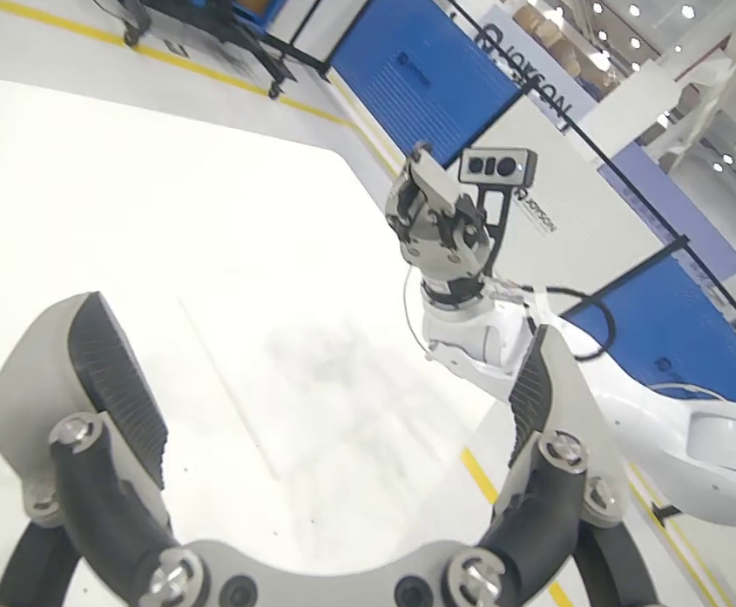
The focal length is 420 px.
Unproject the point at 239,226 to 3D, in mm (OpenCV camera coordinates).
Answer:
(-160, -95, 507)

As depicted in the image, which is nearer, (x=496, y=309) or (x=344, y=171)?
(x=496, y=309)

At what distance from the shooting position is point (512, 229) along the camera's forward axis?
3.243 metres

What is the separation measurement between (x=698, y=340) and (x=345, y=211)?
10.023 feet

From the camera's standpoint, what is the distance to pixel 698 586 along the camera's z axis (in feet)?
9.565

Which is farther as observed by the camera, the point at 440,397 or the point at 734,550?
the point at 734,550

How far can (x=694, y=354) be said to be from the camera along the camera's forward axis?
283.2 centimetres

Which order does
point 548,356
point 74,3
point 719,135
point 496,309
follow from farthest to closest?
point 719,135
point 74,3
point 496,309
point 548,356

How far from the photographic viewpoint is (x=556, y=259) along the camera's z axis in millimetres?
3129

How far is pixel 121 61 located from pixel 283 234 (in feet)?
6.332

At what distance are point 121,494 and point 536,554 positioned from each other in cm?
7.2

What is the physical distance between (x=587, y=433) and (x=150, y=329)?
34.4cm

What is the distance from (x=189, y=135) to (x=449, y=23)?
11.368ft

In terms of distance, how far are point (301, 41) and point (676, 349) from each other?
3.645m

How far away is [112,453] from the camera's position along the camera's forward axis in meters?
0.076

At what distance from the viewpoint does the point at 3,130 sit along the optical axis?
340 millimetres

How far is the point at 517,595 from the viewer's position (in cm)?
6.0

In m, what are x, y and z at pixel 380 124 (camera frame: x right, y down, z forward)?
(0.106, -1.574, 3.680)

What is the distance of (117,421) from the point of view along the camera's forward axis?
84 mm

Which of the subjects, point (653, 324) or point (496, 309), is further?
point (653, 324)

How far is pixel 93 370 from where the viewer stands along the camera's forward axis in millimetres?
85

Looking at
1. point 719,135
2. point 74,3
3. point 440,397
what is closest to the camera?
point 440,397

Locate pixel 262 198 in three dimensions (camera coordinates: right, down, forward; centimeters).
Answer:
(-14.8, -14.7, 57.6)
